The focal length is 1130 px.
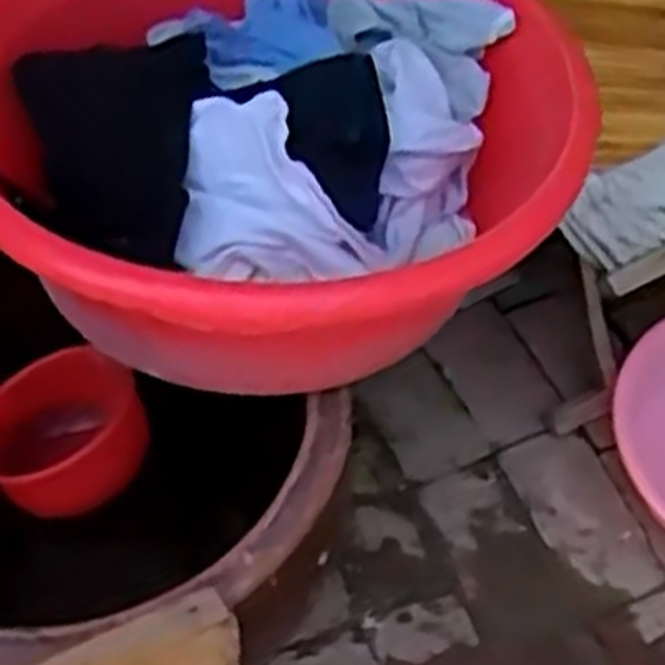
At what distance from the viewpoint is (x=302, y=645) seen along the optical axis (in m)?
1.302

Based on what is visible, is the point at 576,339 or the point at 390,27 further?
the point at 576,339

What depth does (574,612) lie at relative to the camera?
1361 mm

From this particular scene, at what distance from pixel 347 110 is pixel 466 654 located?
0.706 meters

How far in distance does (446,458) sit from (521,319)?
248 mm

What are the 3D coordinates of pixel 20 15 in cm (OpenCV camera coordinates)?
(-28.4, -28.7, 103.6)

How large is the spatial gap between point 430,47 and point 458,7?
40 millimetres

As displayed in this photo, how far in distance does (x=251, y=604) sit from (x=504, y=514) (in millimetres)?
583

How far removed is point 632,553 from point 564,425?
0.184 metres

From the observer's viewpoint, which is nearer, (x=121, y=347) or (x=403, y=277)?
(x=403, y=277)

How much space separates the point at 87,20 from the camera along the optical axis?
1.071 m

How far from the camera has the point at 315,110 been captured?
890 millimetres

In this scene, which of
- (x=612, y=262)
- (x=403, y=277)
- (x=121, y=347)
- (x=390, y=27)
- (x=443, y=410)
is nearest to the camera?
(x=403, y=277)

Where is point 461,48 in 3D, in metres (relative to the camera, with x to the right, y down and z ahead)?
(0.113, -0.251, 1.050)

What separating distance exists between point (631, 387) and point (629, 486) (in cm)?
12.6

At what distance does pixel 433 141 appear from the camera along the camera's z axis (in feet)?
3.257

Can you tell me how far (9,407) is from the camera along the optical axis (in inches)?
44.83

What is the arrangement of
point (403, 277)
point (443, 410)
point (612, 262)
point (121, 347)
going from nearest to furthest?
point (403, 277) → point (121, 347) → point (612, 262) → point (443, 410)

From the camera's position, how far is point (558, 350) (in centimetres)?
155.8

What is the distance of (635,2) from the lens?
4.482ft

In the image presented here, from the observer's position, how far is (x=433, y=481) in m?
1.454

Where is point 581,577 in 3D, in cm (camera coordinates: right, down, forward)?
(30.3, 30.1, 138.8)

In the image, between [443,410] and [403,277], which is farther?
[443,410]
